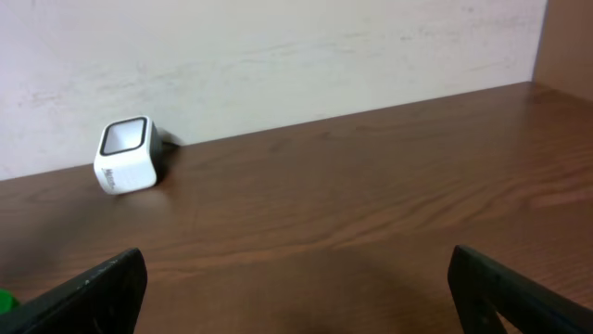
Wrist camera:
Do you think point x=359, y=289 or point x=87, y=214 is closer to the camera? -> Point x=359, y=289 is closest.
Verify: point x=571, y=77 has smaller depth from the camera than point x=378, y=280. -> No.
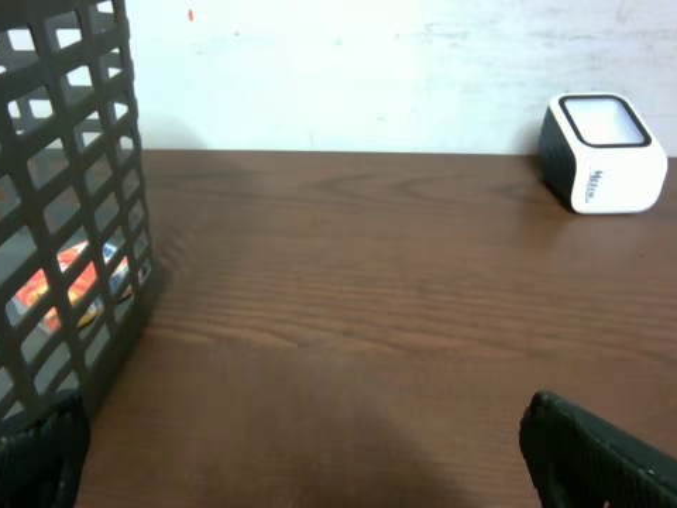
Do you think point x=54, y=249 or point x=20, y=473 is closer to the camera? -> Point x=20, y=473 is closest.
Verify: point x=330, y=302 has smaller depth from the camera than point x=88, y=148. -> No.
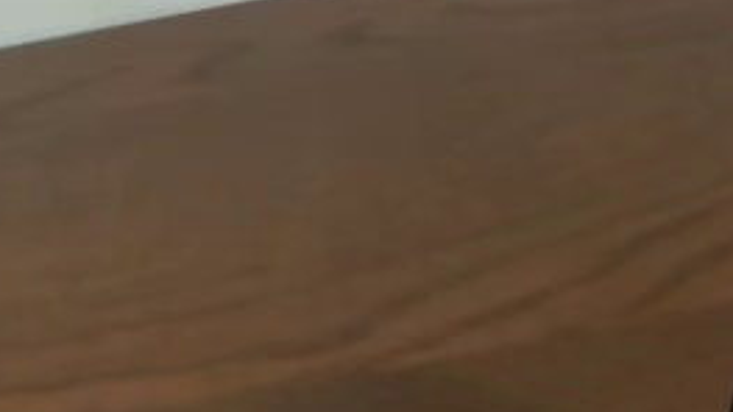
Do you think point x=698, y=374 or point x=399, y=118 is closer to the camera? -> Point x=698, y=374 is closest.
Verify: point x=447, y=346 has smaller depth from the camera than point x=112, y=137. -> Yes.
